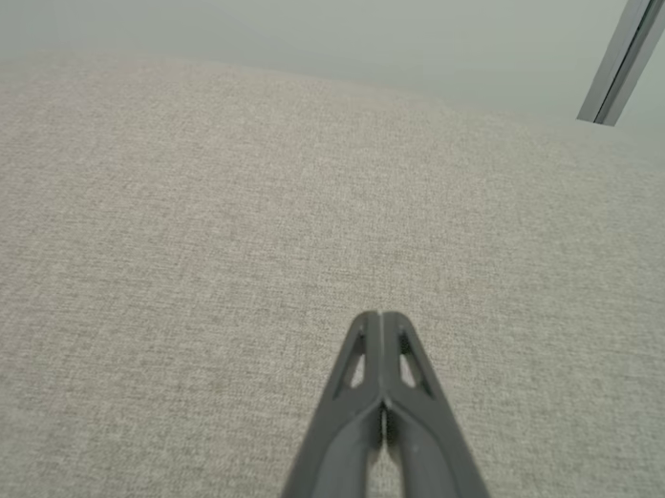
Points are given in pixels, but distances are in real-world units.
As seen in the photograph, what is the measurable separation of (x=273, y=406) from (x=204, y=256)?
0.080 metres

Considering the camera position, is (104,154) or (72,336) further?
(104,154)

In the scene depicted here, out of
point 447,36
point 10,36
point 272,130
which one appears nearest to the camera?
point 272,130

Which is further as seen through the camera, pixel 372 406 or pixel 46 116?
pixel 46 116

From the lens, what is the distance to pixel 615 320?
0.626 ft

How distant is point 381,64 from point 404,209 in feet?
1.620

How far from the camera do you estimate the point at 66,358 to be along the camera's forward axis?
6.63 inches

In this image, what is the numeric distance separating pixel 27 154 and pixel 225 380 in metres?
0.190

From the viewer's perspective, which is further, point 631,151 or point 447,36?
point 447,36

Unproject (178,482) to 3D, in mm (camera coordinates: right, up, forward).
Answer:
(-46, -70, 139)

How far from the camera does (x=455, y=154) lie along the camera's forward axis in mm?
302

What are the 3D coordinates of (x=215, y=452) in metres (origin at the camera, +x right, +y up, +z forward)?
(-0.036, -0.064, 0.145)

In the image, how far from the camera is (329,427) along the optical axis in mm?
72

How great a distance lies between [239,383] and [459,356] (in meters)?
0.081

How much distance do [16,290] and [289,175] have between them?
134 millimetres

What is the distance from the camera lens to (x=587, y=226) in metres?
0.244

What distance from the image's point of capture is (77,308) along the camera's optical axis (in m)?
0.185

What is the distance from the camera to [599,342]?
181mm

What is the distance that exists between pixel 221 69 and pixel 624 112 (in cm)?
59.9

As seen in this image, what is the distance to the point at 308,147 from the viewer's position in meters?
0.291

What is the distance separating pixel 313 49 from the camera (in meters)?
0.680

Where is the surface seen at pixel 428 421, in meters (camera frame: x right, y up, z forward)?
(0.015, -0.027, 0.071)

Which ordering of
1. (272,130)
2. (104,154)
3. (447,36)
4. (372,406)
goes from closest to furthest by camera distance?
(372,406) < (104,154) < (272,130) < (447,36)
